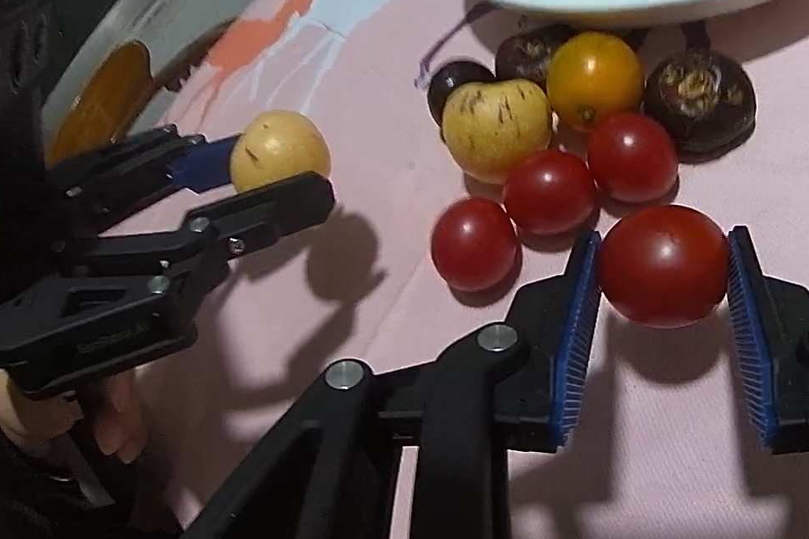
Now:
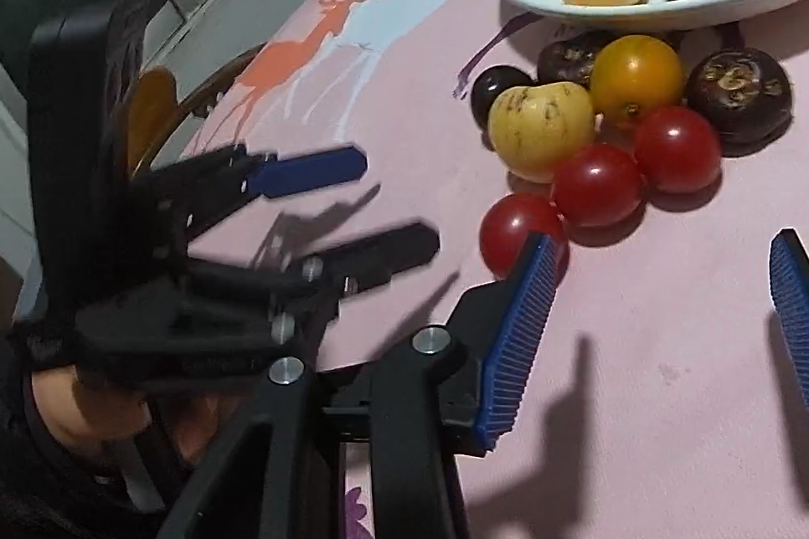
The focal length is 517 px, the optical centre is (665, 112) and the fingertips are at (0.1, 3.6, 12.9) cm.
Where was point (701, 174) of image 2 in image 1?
[655, 184]
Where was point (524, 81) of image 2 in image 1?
[481, 76]
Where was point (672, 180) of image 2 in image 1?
[625, 189]
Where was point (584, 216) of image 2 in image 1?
[536, 223]
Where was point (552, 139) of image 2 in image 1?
[505, 143]
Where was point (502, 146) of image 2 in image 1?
[456, 147]
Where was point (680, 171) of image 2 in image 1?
[633, 180]
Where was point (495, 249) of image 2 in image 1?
[446, 255]
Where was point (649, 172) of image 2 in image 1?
[602, 179]
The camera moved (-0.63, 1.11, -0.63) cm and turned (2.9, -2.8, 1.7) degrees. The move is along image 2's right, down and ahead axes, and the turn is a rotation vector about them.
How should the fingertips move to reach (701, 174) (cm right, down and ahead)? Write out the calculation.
In image 1: (655, 184)
Lens distortion: small
With the camera's turn undone = (655, 184) rotated by (-2.9, 2.8, -1.7) degrees = (683, 211)
Shift in y = 211 - 174 = 37 px
Pixels from centre = 211 - 112 = 99 px
Depth = (focal length * move down - pixels from centre * move ahead) / shift = (517 * 1.11 - 99 * (-0.63)) / 37 = (573.87 - (-62.37)) / 37 = 636.24 / 37 = 17.2 cm
Right of the camera = (x - centre x) * depth / focal length = (701 - 665) * 17.2 / 517 = 1.2 cm
Down from the camera = (y - centre y) * depth / focal length = (174 - 112) * 17.2 / 517 = 2.1 cm
From the fingertips = (right, down, depth) - fingertips = (1.2, 2.1, 17.2) - (0.1, 3.6, 12.9) = (1.1, -1.5, 4.3) cm
Would closing now pinch that exact spot? no
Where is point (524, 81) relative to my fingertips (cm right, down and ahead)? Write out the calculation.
In image 1: (481, 76)
Lens distortion: small
With the camera's turn undone = (481, 76) rotated by (-2.9, 2.8, -1.7) degrees = (509, 108)
Shift in y = 108 - 81 = 27 px
Pixels from centre = 108 - 112 = -4 px
Depth = (focal length * move down - pixels from centre * move ahead) / shift = (517 * 1.11 - (-4) * (-0.63)) / 27 = (573.87 - 2.52) / 27 = 571.35 / 27 = 21.2 cm
Right of the camera ≈ -5.9 cm
Down from the camera ≈ -1.3 cm
From the fingertips = (right, down, depth) - fingertips = (-5.9, -1.3, 21.2) - (0.1, 3.6, 12.9) = (-6.0, -4.9, 8.3) cm
Would closing now pinch that exact spot? no
